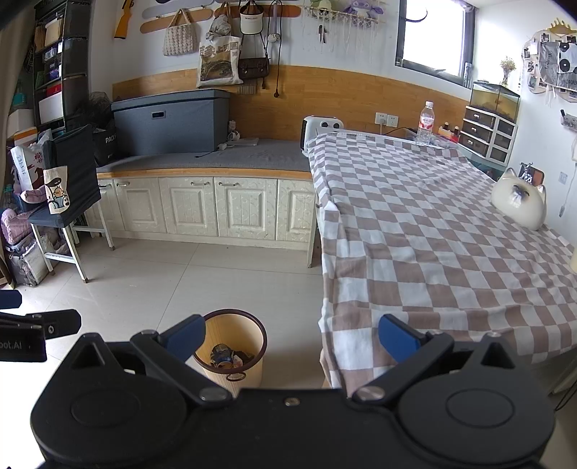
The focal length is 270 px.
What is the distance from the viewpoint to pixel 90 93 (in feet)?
3.870

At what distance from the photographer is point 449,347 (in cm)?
7.5

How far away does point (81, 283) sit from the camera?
47.67 inches

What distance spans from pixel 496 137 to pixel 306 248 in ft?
4.429

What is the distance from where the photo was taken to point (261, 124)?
1.690 meters

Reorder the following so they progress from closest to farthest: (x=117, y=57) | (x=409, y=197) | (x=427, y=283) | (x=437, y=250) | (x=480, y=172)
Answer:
(x=427, y=283)
(x=437, y=250)
(x=409, y=197)
(x=480, y=172)
(x=117, y=57)

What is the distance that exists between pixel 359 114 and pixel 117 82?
1866 millimetres

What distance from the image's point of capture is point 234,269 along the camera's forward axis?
56.29 inches

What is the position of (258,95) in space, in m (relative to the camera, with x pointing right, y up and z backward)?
(-0.248, 1.041, -1.573)

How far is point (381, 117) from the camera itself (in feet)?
5.341

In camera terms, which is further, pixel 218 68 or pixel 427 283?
pixel 218 68

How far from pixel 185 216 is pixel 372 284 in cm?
142.2

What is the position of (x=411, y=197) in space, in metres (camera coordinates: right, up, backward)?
(0.249, 0.116, -0.531)

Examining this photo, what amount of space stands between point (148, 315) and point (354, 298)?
115.4cm

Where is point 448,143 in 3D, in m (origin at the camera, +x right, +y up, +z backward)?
(0.978, 0.685, -1.415)

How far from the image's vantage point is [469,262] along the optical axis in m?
0.343

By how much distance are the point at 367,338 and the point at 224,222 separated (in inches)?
54.48

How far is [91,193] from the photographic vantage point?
3.878ft

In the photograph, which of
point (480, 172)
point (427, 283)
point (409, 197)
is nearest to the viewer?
point (427, 283)

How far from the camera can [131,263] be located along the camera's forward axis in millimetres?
1400

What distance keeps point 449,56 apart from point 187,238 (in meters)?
2.311

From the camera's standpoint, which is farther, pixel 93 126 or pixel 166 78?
pixel 166 78
